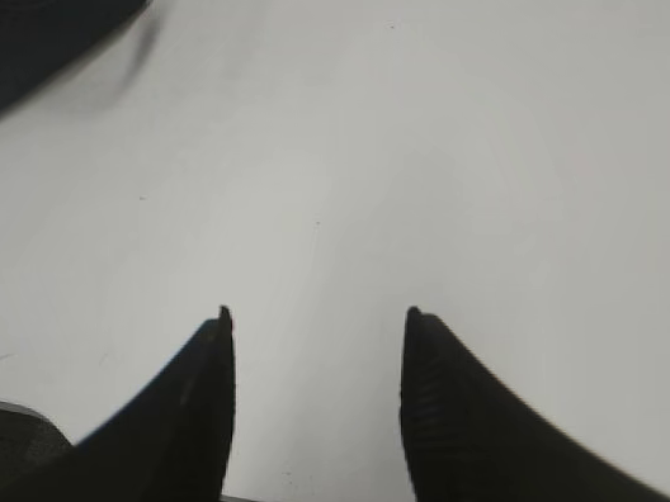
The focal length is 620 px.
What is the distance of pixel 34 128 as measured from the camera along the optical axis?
0.424 m

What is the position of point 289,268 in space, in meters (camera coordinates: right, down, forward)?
(-0.028, 0.011, 0.384)

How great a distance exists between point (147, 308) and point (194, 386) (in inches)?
11.24

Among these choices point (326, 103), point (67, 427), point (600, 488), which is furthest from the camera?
point (326, 103)

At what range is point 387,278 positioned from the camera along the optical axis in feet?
1.268

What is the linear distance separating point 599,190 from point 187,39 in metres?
0.329

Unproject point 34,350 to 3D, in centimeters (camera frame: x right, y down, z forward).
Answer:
(-16.4, 5.4, 34.3)

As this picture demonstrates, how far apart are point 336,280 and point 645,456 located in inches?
7.59

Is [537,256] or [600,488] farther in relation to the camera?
[537,256]

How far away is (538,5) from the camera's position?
54.8 centimetres

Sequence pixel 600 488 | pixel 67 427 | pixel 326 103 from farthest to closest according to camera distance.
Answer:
pixel 326 103 → pixel 67 427 → pixel 600 488

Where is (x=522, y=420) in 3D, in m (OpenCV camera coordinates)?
(0.025, 0.022, 0.084)

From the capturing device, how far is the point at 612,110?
0.483 meters

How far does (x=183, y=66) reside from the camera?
46.9cm

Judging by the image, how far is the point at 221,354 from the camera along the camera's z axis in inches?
4.02

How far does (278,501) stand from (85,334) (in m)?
0.141

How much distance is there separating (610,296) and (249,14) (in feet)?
1.143

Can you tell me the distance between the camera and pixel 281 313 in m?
0.368

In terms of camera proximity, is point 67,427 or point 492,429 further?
point 67,427

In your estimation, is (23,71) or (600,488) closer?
(600,488)

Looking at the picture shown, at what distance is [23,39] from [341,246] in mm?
243

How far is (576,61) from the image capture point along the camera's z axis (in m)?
0.512

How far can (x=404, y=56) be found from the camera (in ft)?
1.631
